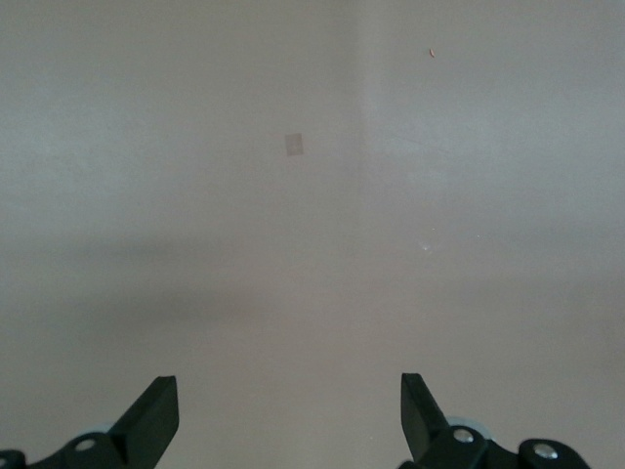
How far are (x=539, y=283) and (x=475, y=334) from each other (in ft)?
0.418

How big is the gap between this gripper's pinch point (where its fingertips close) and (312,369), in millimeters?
447

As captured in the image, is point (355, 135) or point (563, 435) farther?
point (563, 435)

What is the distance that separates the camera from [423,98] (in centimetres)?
53.8

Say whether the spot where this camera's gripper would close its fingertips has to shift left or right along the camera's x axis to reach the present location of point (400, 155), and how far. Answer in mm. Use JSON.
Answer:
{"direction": "right", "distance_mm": 134}

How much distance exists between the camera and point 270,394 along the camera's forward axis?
23.27 inches

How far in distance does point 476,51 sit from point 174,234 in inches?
19.87

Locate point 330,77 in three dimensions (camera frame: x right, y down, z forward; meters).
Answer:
(0.021, -0.225, 0.528)

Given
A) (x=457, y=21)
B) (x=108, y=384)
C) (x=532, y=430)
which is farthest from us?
(x=532, y=430)

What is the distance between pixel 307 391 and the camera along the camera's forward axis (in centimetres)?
59.3

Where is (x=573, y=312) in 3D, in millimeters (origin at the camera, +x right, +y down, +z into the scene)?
(410, 116, 595)

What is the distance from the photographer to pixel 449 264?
575 mm

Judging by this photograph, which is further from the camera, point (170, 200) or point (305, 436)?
point (305, 436)

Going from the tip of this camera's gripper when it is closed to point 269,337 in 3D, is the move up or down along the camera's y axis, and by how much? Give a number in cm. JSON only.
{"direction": "down", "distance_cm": 8.9}

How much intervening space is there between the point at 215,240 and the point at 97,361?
26.1 cm

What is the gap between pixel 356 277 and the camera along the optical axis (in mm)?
571

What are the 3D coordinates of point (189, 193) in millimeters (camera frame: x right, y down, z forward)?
(-180, -64, 542)

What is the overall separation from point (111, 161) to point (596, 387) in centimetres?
83.0

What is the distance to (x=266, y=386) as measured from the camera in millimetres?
589

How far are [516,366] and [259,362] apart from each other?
16.14 inches

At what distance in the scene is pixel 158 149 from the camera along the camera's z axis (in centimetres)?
53.1

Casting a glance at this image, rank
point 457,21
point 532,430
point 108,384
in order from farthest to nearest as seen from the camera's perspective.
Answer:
point 532,430 > point 108,384 > point 457,21

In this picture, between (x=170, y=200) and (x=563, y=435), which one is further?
(x=563, y=435)

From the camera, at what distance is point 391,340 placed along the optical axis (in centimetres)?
58.7

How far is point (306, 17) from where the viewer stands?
515mm

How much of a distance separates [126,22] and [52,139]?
0.190m

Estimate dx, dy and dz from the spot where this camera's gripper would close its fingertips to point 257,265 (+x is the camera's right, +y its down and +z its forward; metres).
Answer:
(-0.076, -0.023, 0.397)
